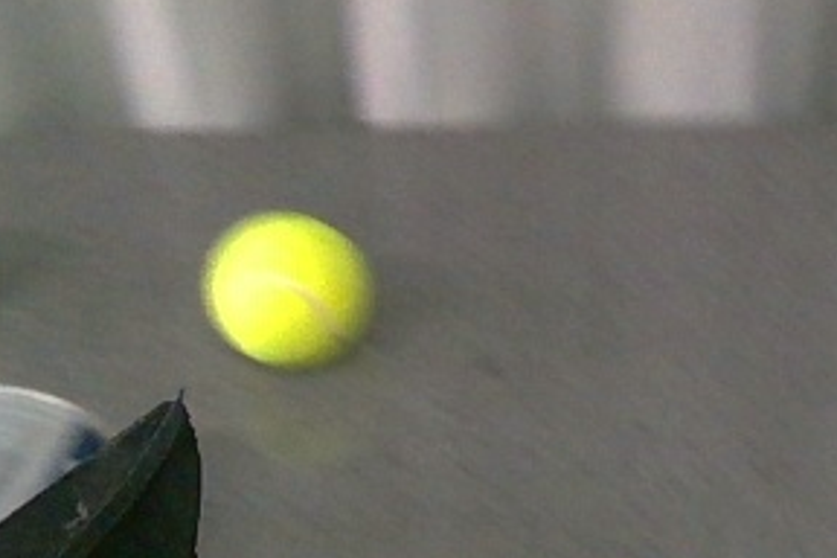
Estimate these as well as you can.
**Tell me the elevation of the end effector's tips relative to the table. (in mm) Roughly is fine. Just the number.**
278

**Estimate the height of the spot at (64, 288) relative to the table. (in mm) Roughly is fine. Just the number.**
0

